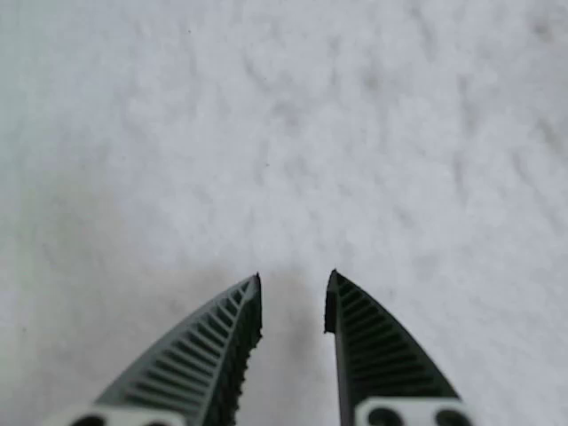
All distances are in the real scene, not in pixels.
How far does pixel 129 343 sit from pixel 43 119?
0.102 meters

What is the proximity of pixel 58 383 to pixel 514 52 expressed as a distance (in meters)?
0.207

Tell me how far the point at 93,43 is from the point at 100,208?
0.235 ft

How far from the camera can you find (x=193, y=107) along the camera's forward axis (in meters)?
0.159

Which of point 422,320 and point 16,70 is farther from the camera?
point 16,70

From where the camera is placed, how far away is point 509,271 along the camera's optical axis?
131 mm

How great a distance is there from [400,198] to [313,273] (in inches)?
1.60

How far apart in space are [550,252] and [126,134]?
6.30 inches

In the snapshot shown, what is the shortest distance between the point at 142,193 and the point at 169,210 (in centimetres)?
1.3

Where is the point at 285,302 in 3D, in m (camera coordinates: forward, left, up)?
(0.142, 0.000, -0.030)

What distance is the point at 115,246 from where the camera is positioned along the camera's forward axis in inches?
6.19

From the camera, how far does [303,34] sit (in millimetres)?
155

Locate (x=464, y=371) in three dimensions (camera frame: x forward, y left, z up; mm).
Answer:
(130, -58, -50)

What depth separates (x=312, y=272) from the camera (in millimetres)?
142

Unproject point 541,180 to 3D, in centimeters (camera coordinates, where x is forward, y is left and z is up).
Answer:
(13.3, -8.5, 1.2)

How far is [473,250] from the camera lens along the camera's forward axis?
13.5cm

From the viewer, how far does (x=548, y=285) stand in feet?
0.422

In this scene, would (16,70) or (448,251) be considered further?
(16,70)

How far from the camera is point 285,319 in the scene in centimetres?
14.1

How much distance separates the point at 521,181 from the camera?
134mm

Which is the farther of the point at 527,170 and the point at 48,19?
the point at 48,19
